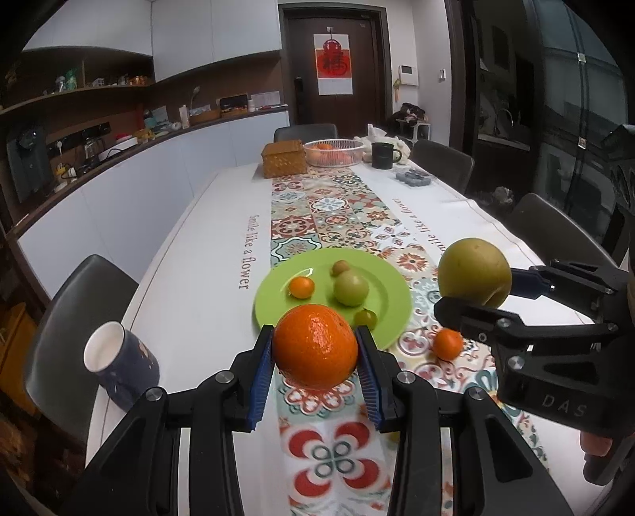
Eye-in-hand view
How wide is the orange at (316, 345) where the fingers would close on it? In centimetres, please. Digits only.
3.5
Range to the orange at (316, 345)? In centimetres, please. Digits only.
9.1
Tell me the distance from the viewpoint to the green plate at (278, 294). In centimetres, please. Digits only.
35.3
